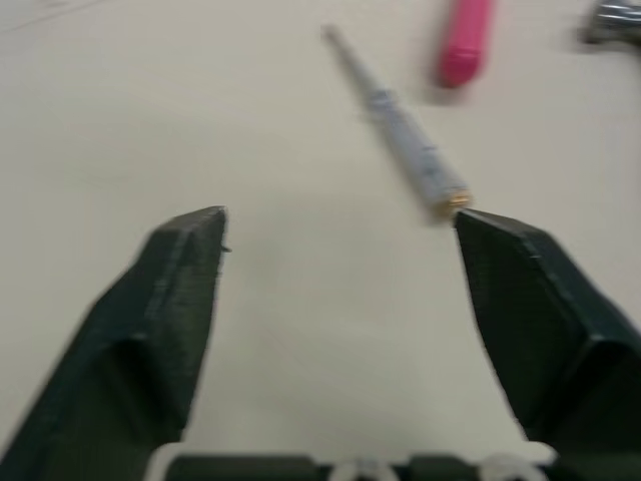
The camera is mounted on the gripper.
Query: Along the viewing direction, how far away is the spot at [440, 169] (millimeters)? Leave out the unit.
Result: 173
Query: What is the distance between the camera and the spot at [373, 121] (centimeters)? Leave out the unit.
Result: 19.3
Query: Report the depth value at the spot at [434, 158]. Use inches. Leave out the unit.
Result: 7.0
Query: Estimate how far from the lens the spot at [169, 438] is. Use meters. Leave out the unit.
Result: 0.068
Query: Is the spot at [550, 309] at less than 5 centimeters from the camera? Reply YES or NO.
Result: NO.
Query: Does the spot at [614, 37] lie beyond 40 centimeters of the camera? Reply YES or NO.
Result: NO.
